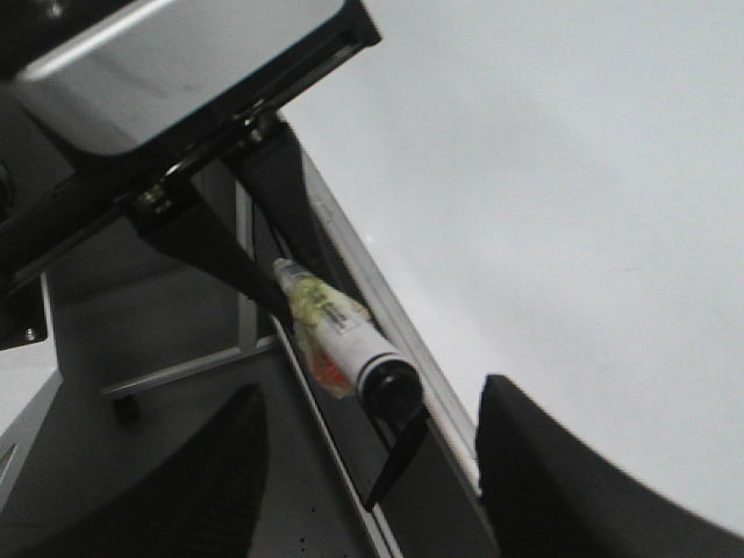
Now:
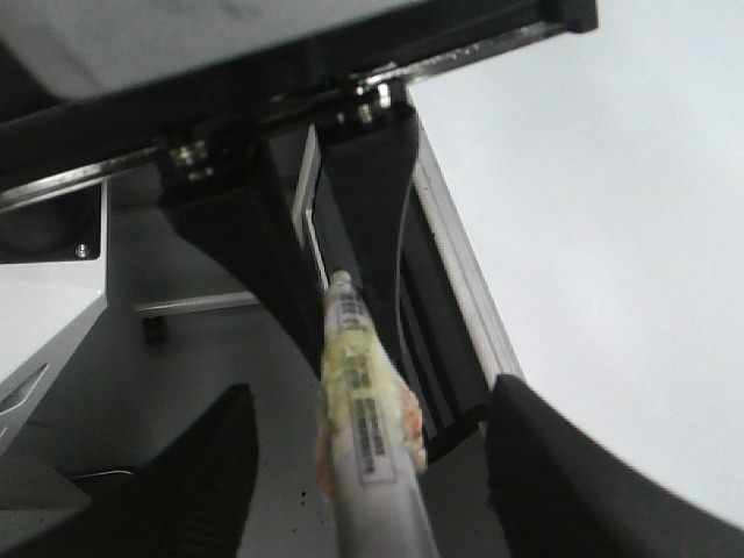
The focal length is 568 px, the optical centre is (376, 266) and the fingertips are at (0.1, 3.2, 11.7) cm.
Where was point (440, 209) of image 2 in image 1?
[343, 236]
